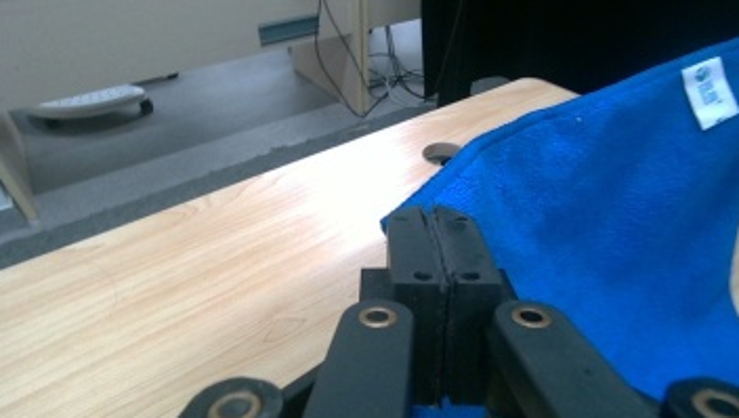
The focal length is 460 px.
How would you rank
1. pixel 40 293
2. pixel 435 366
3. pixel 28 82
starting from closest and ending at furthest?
pixel 435 366, pixel 40 293, pixel 28 82

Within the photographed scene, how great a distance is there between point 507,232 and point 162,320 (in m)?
0.258

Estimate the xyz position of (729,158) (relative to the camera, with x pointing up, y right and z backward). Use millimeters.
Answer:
(26, 185, -228)

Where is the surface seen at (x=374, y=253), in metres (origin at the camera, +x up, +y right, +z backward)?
(-0.037, 0.004, -0.379)

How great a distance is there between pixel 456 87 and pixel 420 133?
3.931ft

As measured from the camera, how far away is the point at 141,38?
4.204 ft

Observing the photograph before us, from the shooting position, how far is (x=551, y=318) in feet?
0.233

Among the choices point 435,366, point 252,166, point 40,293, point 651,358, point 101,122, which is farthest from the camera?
point 101,122

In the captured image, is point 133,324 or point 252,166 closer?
point 133,324

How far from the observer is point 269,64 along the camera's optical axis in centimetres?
221.3

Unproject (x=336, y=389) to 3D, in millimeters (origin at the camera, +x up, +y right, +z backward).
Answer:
(-23, -4, -57)

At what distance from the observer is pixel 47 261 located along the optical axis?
375 mm

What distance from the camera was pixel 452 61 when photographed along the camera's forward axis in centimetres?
159.0

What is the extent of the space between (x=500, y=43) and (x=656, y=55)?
56.2 centimetres

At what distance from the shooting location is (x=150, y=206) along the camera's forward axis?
4.490 ft

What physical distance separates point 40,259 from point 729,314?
1.701ft

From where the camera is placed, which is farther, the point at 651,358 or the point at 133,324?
the point at 133,324

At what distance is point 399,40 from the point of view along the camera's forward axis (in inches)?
86.51

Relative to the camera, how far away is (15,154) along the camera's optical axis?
1.445m

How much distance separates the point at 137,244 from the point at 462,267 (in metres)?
0.373

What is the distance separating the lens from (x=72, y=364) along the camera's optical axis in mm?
300

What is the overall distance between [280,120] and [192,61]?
17.40 inches

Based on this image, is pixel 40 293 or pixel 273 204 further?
pixel 273 204
